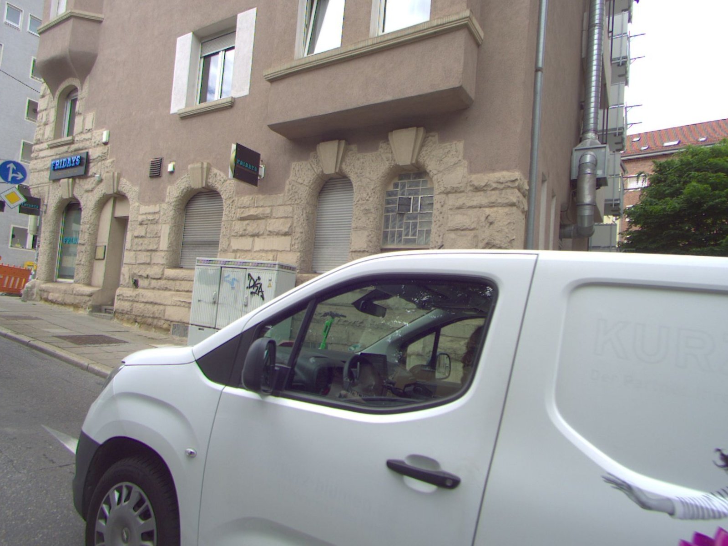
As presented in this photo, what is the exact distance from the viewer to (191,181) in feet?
32.3

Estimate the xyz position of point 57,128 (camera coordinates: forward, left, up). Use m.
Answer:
(13.49, 9.19, 4.18)

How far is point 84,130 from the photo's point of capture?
41.0 ft

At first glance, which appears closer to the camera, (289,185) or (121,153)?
(289,185)

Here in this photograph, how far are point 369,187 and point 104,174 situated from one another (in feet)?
26.3

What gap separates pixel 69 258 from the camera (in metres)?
13.1

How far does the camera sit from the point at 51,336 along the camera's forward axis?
8057mm

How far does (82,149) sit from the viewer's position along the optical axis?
1241 centimetres

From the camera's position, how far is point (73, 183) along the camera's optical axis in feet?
40.9

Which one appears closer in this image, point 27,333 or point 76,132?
point 27,333

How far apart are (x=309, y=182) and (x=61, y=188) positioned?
8898 millimetres

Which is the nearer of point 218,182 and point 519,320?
point 519,320

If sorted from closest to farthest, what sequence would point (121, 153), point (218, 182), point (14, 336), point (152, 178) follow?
point (14, 336), point (218, 182), point (152, 178), point (121, 153)

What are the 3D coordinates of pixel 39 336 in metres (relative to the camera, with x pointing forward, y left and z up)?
(7.95, 5.80, -1.10)

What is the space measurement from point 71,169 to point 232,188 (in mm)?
6363

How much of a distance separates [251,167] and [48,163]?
8.78 m

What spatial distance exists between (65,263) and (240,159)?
26.8 ft

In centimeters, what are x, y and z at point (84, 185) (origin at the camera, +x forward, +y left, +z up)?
(1220, 758, 229)

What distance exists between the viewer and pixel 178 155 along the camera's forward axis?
33.5ft

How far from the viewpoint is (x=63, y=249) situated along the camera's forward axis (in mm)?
13130

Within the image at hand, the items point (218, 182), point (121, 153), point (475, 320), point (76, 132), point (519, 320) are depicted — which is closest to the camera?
point (519, 320)

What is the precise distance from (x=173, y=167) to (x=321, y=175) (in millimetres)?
4249

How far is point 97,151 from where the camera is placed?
12.0 m
